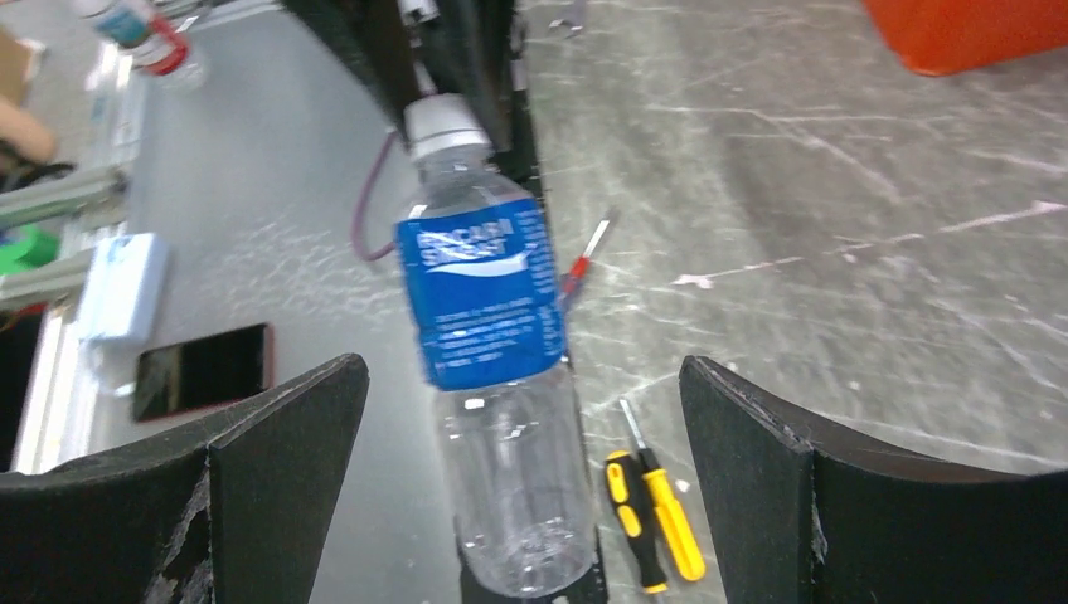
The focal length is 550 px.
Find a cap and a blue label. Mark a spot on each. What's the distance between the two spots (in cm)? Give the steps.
Cap: at (438, 118), depth ≈ 21.6 cm
Blue label: at (476, 254), depth ≈ 21.1 cm
Offset across the image ≈ 5.7 cm
Depth offset = 21.6 − 21.1 = 0.5 cm
Straight-line distance = √(offset across the image² + depth offset²) = √(5.7² + 0.5²) = 5.7 cm
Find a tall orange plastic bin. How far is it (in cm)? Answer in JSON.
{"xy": [951, 37], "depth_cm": 47.5}
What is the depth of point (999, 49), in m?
0.492
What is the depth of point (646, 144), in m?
0.550
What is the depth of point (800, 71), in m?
0.545
